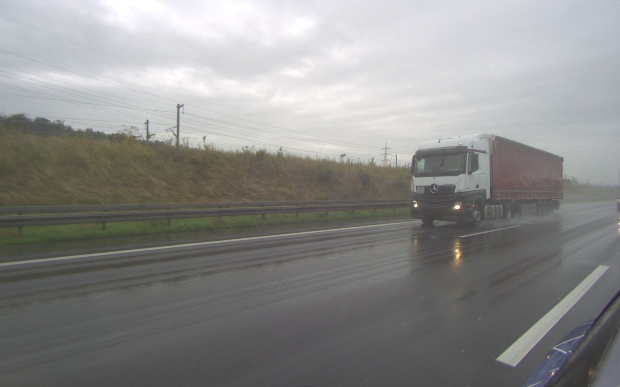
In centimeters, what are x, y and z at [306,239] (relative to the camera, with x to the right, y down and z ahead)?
(2, 136, 904)

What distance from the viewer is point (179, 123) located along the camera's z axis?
115 feet

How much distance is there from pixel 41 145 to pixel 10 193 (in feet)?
14.1

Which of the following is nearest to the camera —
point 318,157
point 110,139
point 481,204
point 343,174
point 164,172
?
point 481,204

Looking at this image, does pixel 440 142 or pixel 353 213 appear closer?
pixel 440 142

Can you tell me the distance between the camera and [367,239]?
950cm

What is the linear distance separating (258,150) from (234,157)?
7.23 feet

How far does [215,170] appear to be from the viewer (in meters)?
19.2

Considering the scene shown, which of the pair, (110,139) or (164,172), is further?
(110,139)

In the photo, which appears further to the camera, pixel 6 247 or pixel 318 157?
pixel 318 157

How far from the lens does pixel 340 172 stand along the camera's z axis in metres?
26.7

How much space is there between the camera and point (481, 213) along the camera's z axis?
528 inches

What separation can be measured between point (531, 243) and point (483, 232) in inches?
88.3

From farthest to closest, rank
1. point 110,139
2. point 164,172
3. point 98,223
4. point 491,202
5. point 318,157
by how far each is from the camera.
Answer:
1. point 318,157
2. point 110,139
3. point 164,172
4. point 491,202
5. point 98,223

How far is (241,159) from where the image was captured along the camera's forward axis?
22039mm

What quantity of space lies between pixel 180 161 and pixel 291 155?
9914 millimetres

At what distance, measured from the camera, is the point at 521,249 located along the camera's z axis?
26.7 ft

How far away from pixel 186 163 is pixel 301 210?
7.92 meters

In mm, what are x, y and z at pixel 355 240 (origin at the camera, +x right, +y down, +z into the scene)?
(1411, 1401, 9176)

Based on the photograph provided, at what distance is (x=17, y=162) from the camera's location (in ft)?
43.6

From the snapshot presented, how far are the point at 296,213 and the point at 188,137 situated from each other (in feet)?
33.7

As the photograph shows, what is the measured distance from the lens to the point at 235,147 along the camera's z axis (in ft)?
72.7

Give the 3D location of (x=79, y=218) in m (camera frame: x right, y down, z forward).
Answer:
(-6.80, 0.83, 9.62)
